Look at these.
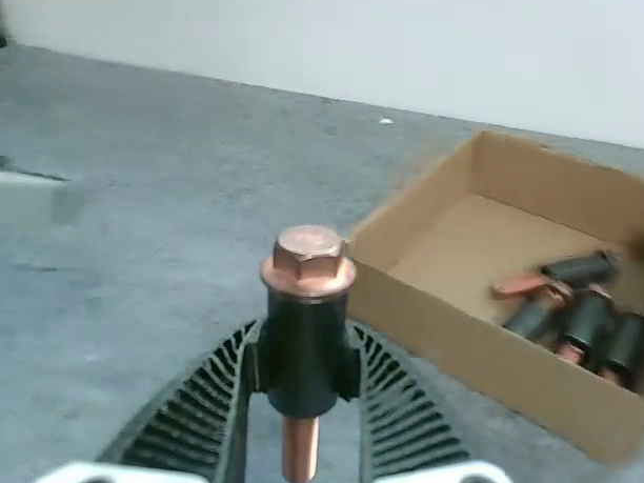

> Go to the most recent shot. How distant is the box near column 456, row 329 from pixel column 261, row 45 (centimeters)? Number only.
39.5
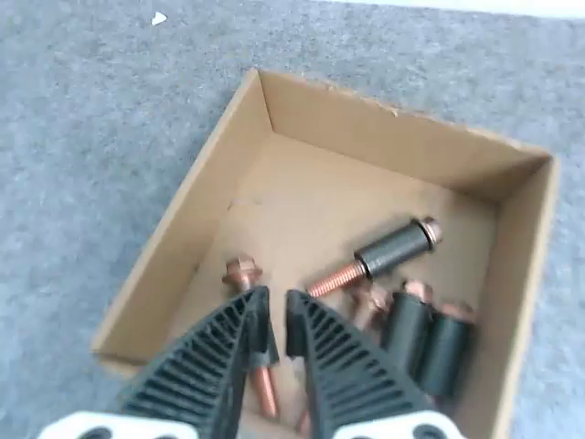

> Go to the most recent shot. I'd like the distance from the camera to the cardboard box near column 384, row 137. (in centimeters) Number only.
21.5
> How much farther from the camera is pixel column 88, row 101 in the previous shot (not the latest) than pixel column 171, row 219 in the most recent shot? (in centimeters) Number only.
33.4
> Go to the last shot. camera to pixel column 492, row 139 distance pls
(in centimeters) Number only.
18.9
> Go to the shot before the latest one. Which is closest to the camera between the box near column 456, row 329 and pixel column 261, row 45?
box near column 456, row 329
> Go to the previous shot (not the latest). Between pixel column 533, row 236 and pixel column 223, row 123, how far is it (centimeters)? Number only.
29.7
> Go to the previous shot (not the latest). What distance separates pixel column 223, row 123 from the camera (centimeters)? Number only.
45.6
